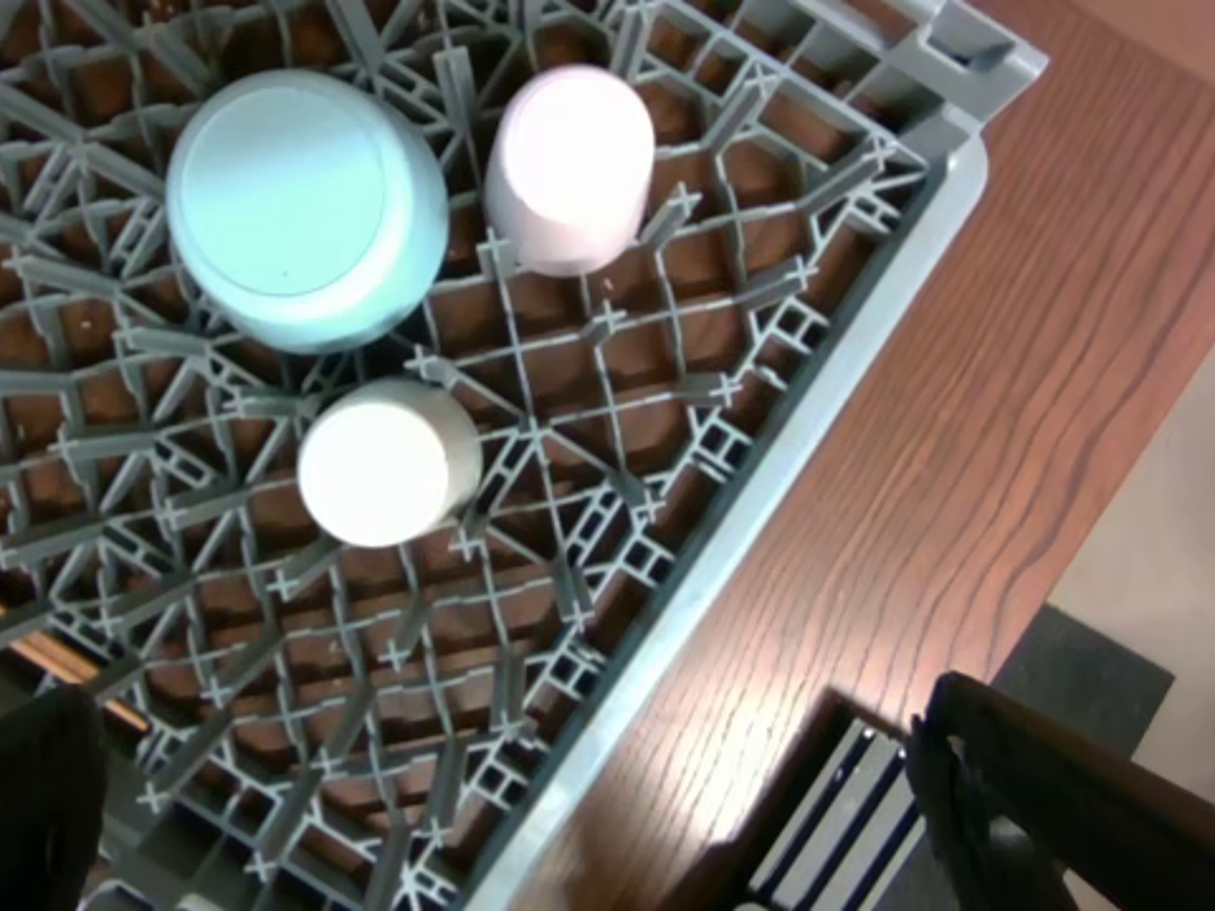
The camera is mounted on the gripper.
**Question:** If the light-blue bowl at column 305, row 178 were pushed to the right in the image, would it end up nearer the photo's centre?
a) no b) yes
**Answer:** b

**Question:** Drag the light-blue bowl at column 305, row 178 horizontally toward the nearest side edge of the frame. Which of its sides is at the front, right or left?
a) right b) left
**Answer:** b

